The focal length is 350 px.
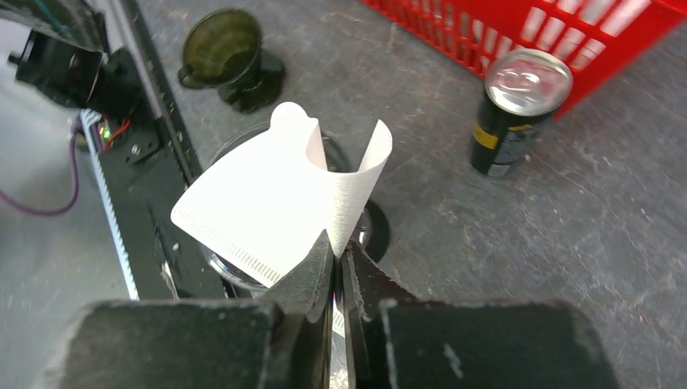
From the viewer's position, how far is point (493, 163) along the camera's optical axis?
0.34 m

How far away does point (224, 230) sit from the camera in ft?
0.50

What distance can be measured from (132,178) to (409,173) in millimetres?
385

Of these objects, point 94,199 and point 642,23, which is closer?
point 642,23

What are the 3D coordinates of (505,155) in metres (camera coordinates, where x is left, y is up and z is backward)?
(-0.147, 0.036, -0.312)

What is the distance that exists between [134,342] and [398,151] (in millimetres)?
396

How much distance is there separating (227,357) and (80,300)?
57.2 cm

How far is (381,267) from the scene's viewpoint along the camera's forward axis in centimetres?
38.9

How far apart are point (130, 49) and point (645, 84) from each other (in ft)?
2.27

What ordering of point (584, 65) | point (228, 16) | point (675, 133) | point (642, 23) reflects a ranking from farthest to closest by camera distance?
1. point (228, 16)
2. point (675, 133)
3. point (584, 65)
4. point (642, 23)

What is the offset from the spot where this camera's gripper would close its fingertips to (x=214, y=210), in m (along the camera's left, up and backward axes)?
(0.053, 0.011, -0.001)

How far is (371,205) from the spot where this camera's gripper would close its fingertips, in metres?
0.25

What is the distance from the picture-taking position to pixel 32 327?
47.8 centimetres

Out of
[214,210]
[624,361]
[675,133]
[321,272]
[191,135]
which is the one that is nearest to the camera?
[321,272]

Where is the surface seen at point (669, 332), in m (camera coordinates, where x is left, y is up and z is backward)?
(-0.299, -0.125, -0.316)

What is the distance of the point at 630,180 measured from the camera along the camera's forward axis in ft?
1.15

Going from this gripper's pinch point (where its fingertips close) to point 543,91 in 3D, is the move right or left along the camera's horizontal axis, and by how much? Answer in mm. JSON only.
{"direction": "right", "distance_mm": 144}

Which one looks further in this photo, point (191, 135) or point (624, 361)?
point (191, 135)

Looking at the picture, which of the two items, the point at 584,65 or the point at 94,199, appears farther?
the point at 94,199

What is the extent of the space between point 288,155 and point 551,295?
0.33m

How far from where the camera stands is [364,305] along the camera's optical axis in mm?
72

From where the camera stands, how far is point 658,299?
323mm

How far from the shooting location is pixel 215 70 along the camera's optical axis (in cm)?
45.4

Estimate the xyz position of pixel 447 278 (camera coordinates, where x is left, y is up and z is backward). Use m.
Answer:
(-0.112, -0.088, -0.370)

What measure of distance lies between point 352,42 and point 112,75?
1.085ft

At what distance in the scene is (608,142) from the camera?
362 mm

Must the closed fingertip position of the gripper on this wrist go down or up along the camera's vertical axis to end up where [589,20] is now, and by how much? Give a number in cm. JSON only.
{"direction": "up", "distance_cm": 13.0}
